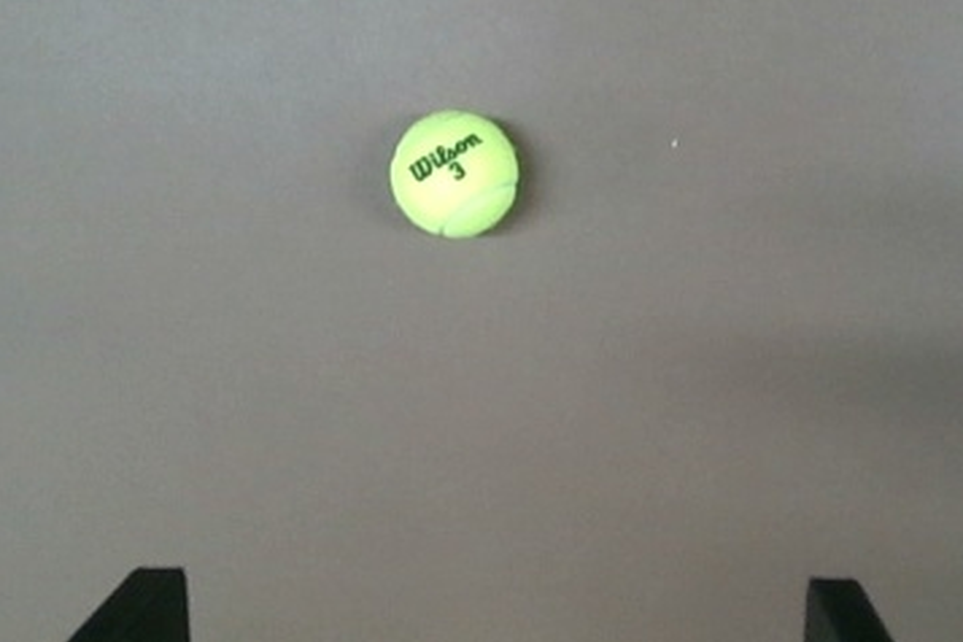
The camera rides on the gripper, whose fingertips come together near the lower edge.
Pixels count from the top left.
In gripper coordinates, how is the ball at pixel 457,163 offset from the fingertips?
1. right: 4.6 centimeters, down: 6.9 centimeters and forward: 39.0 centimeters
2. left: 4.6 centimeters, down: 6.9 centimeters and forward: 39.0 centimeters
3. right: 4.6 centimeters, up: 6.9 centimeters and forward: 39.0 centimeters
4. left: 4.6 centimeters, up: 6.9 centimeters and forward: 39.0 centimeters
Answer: 4
